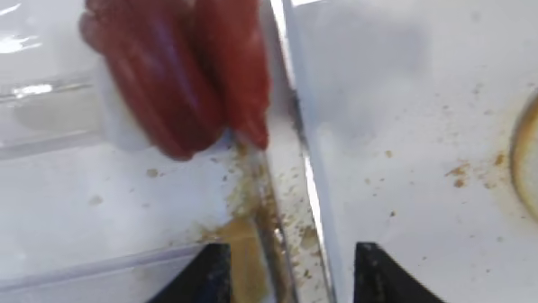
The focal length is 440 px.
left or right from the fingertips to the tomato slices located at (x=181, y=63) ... left
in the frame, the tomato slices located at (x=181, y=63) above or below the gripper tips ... above
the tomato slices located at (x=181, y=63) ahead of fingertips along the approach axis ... 8 cm
